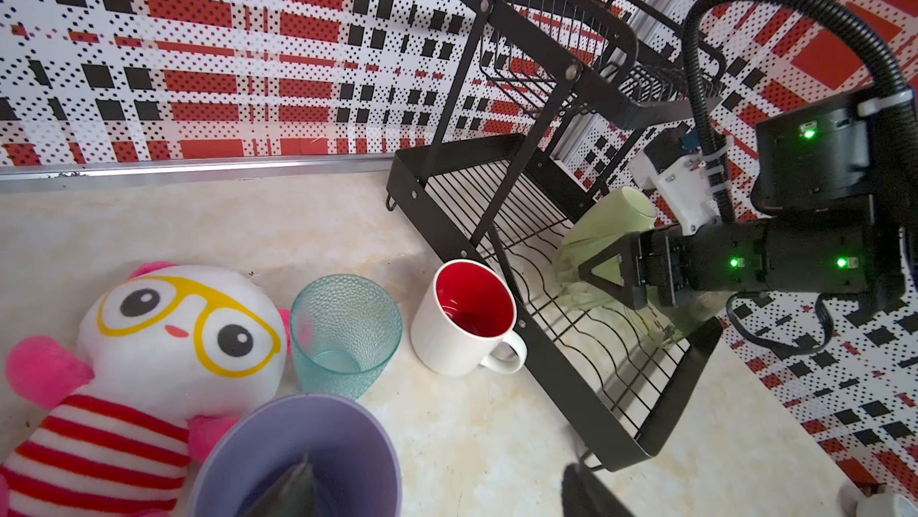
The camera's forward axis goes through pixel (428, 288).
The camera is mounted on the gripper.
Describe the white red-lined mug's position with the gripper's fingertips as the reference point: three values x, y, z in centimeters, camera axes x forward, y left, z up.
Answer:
(28.5, -3.4, 2.6)
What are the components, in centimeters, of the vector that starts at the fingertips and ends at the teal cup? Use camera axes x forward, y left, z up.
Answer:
(20.4, 8.0, 2.4)
